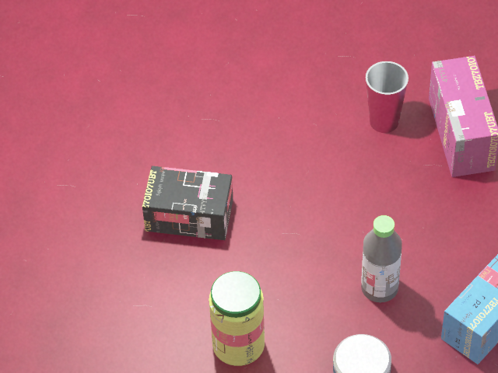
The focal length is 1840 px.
**Question:** Range to the box near (464, 116)? Tell me briefly.
**Answer:** Close to 9.4 feet.

**Question:** Range to the jar near (236, 318)? Tell me briefly.
**Answer:** Close to 8.6 feet.

**Question:** Range to pixel (42, 114)? Tell me briefly.
**Answer:** Close to 9.9 feet.

